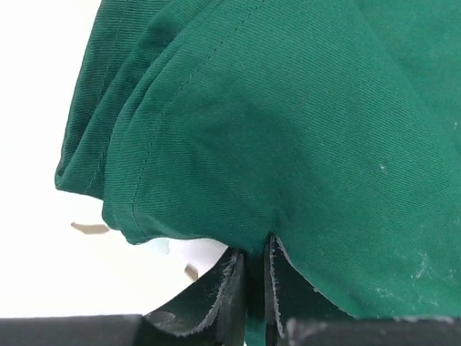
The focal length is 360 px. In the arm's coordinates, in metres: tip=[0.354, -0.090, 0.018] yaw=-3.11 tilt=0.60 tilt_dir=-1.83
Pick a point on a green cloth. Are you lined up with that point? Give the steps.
Green cloth: at (361, 111)
Spot straight below the gripper: (256, 237)
Error right in the picture ≈ 0.036 m
Error up in the picture ≈ 0.054 m
Picture right, in the arm's axes = (cos(yaw), sin(yaw)) = (cos(-3.11), sin(-3.11)) = (-1.000, -0.032)
Picture up, in the arm's axes = (-sin(yaw), cos(yaw)) = (0.032, -1.000)
Move = error right * picture right + error up * picture up = 0.036 * (-1.000, -0.032) + 0.054 * (0.032, -1.000) = (-0.034, -0.055) m
Target = tip + move = (0.354, -0.090) + (-0.034, -0.055) = (0.320, -0.145) m
Length of the move = sqrt((-0.034)^2 + (-0.055)^2) = 0.065 m
Lined up (within 0.02 m)? 0.065 >= 0.02, so no
